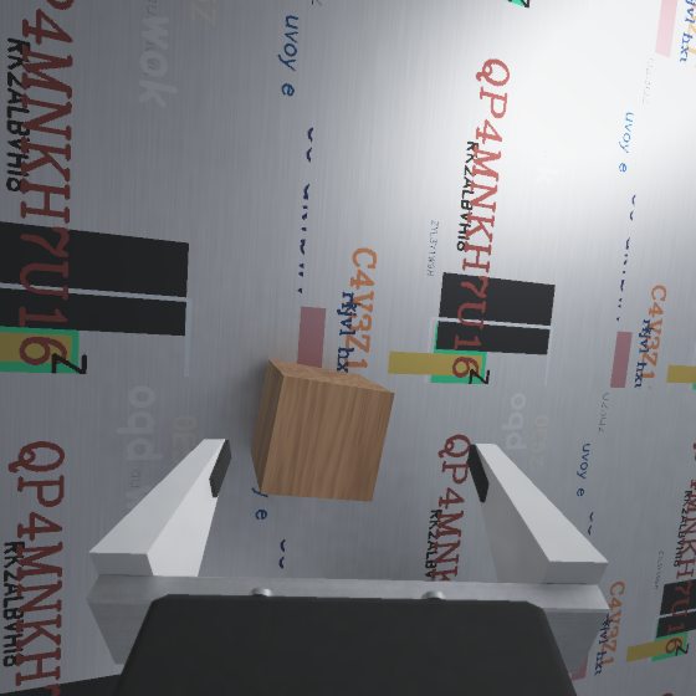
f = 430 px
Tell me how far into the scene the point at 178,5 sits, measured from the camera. 23.3 cm
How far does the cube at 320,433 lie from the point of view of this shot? 21.9 cm
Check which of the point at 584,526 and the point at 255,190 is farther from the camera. the point at 584,526
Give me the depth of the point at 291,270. 26.6 cm
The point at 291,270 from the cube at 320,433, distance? 10.5 cm
